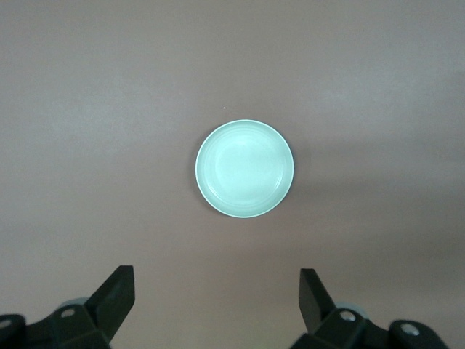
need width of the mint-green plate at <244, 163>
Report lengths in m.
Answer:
approx. 0.182m
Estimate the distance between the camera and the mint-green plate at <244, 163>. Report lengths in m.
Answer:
approx. 0.543m
